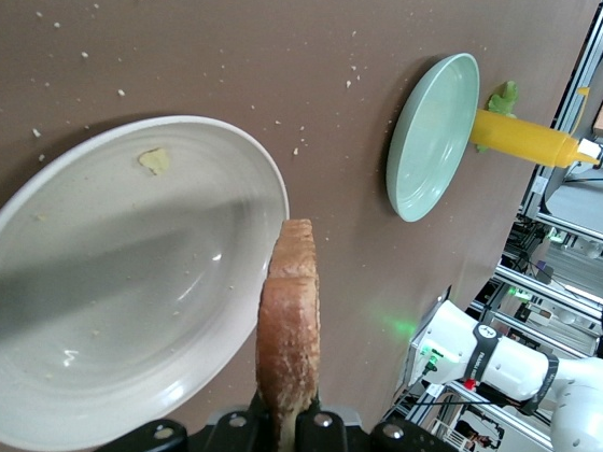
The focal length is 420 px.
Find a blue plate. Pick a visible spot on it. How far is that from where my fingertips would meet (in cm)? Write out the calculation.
Where the fingertips would meet: pixel (289, 388), depth ≈ 16.4 cm
Blue plate: pixel (437, 115), depth ≈ 49.5 cm
Ahead = object depth − fingertip depth = 49.5 − 16.4 = 33.1 cm
Right of the fingertips ≈ 15.5 cm
Down from the fingertips ≈ -19.9 cm
Total distance = √(ahead² + right² + down²) = √(33.1² + 15.5² + (-19.9)²) = 41.6 cm
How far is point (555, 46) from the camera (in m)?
0.875
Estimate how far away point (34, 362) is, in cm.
20.6
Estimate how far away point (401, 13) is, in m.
0.359
